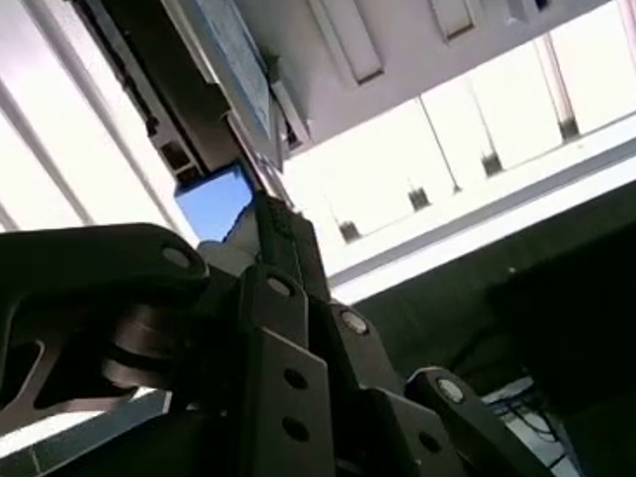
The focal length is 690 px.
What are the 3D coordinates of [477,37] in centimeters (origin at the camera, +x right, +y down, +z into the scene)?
(7.0, -9.0, 32.7)

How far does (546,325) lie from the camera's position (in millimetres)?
1269

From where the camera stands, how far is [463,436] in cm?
11.1

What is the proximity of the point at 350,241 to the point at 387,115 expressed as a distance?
7.2cm

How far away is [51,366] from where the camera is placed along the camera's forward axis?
9.6 cm

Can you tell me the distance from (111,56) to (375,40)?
0.173 meters

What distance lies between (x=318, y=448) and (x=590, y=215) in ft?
4.390

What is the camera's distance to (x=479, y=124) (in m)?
0.358

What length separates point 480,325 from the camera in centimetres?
141.1

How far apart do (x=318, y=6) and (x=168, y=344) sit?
0.760 feet

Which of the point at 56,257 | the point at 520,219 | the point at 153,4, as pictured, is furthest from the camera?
the point at 520,219

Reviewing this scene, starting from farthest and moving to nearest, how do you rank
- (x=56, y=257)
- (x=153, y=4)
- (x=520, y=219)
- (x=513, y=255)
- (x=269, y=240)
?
(x=513, y=255), (x=520, y=219), (x=153, y=4), (x=269, y=240), (x=56, y=257)

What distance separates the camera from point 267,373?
0.090 m

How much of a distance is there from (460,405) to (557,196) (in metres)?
0.284

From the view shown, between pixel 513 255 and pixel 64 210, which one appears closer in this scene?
pixel 64 210

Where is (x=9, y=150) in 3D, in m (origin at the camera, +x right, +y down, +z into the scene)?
(-0.157, -0.046, 0.336)

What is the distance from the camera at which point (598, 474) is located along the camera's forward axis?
3.677 feet

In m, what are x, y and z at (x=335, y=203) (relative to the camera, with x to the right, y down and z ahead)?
(0.008, -0.018, 0.368)

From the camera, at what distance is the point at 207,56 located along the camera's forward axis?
18.3 centimetres

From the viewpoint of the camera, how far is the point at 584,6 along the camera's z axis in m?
0.329

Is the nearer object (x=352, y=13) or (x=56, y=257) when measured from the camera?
(x=56, y=257)

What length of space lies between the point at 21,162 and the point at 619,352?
103.0cm

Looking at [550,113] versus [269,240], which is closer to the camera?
[269,240]
